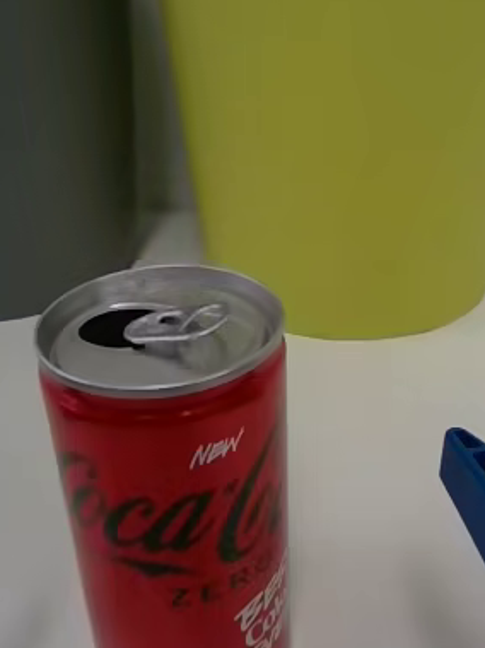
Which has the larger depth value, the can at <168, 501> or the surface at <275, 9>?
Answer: The surface at <275, 9>, it's more distant.
